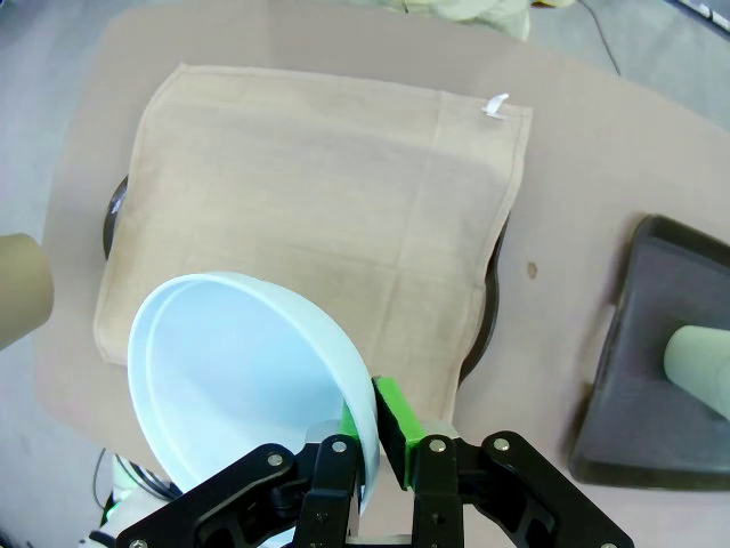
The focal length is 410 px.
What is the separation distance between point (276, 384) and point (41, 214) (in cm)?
183.5

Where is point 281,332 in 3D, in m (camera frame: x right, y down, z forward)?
(-0.032, 0.019, 0.155)

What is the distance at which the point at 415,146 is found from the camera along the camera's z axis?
373 mm

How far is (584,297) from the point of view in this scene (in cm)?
37.6

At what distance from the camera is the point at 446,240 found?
377mm

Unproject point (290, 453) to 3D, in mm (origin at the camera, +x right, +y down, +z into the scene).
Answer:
(-20, 45, 101)

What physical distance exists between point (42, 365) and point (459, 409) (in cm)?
55.9

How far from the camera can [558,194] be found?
37.4cm

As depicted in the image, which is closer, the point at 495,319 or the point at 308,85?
the point at 495,319

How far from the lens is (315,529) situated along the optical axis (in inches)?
3.06

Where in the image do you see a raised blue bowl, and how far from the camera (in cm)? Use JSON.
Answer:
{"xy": [228, 378], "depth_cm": 16.8}

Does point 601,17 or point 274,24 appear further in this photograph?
point 601,17

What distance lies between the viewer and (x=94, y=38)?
1.315 meters

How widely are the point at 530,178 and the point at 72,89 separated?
186.7 cm

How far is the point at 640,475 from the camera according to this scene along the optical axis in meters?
0.363

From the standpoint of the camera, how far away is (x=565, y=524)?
74mm

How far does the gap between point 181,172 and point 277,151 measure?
111 mm

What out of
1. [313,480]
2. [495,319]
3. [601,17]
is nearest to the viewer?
[313,480]
